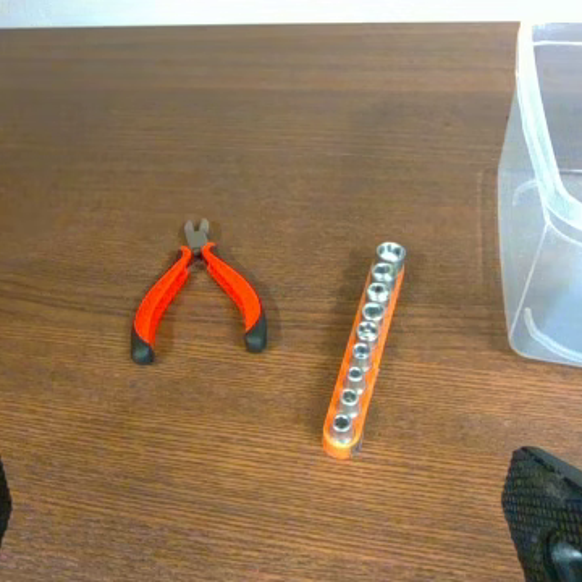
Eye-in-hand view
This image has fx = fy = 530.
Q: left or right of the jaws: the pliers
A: left
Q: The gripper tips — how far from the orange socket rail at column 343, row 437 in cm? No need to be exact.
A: 14 centimetres
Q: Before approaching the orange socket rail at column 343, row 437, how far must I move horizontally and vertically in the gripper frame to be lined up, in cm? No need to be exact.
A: right: 4 centimetres and down: 8 centimetres
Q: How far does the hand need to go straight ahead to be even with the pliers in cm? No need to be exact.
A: 23 centimetres
